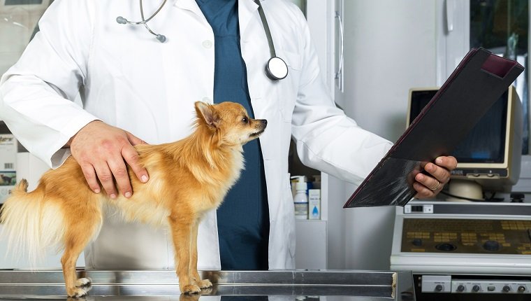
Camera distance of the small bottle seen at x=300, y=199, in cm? 229.7 centimetres
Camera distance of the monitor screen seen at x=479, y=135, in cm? 234.3 centimetres
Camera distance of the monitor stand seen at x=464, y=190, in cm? 244.5 centimetres
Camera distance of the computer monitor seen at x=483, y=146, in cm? 233.6 centimetres
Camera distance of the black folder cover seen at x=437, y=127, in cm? 147.7 centimetres
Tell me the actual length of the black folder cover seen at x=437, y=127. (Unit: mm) 364 millimetres
